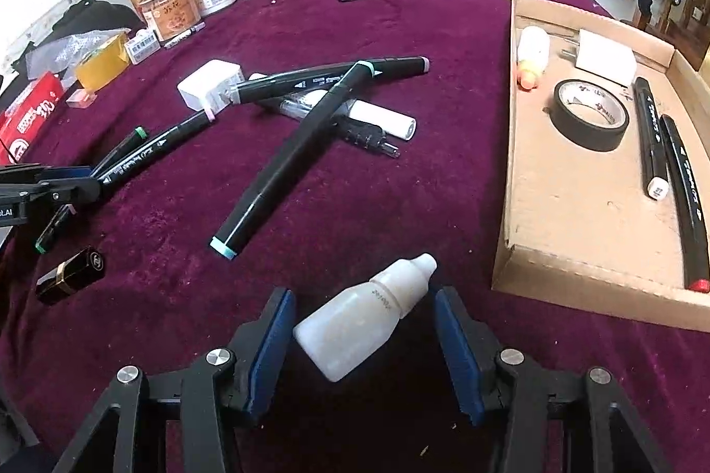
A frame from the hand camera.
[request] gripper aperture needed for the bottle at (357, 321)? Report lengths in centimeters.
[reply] 2.0 centimeters
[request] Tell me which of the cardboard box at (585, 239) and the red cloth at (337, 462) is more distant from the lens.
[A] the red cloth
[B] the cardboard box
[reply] [B]
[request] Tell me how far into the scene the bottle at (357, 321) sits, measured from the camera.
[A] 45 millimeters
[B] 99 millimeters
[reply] [B]
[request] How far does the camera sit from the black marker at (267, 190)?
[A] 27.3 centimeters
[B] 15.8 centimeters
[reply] [B]
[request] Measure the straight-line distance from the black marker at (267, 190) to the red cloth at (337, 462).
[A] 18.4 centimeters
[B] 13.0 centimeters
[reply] [B]
